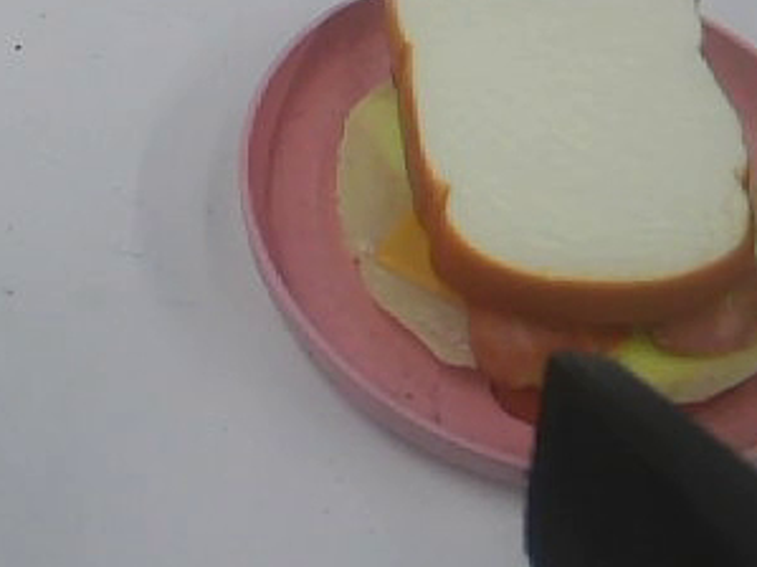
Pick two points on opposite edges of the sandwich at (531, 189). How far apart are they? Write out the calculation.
Actual size ≈ 12.8 cm
Edge pixels: (340, 204), (747, 174)
Apparent size = √((747 − 340)² + (204 − 174)²) = 408 px
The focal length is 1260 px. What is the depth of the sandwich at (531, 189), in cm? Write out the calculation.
Depth = focal length × actual size / apparent size = 1260 × 12.8 / 408 = 39.5 cm
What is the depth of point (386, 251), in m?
0.412
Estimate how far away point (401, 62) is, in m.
0.428
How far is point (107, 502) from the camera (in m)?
0.376
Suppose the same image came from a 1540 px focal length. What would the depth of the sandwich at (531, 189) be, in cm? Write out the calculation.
Depth = focal length × actual size / apparent size = 1540 × 12.8 / 408 = 48.3 cm
